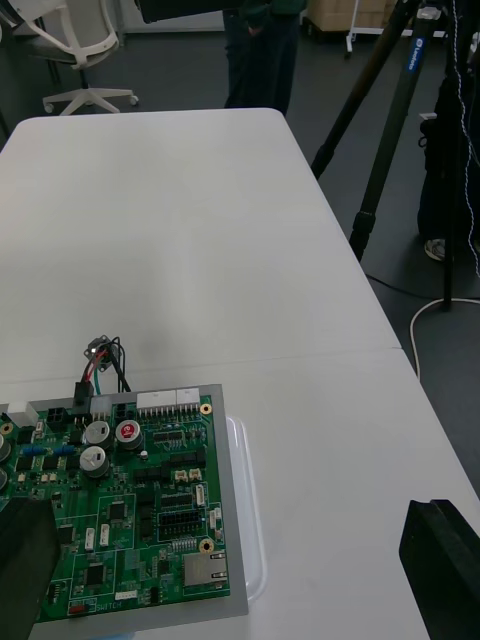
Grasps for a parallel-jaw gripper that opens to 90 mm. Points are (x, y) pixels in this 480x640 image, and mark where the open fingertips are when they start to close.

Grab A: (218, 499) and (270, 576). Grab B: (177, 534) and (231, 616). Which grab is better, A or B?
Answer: B

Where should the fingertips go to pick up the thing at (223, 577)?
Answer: [[203, 536], [209, 608]]

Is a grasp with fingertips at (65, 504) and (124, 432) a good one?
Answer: No

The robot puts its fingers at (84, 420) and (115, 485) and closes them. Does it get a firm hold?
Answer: Yes

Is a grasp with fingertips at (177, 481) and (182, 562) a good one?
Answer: No

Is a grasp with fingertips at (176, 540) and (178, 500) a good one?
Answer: Yes

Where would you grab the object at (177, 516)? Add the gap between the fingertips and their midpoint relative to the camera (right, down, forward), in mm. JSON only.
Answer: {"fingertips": [[178, 539], [180, 501]], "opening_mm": 24, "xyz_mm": [-37, 133, 262]}

